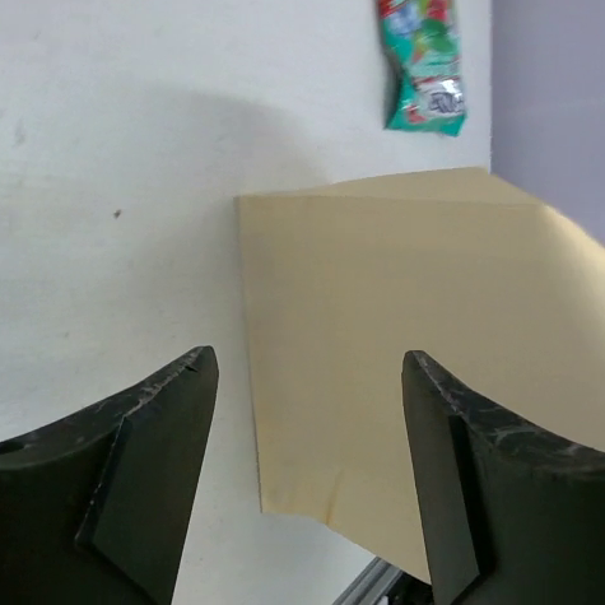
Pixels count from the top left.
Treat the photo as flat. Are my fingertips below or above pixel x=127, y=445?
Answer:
Above.
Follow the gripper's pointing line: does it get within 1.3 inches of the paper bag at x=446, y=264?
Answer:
No.
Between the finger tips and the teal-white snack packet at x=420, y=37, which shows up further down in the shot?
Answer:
The finger tips.
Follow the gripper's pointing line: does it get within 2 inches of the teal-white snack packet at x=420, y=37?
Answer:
No.
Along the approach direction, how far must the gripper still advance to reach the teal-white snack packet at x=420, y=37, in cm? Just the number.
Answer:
37.7
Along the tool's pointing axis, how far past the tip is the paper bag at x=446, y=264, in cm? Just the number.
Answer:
7.8
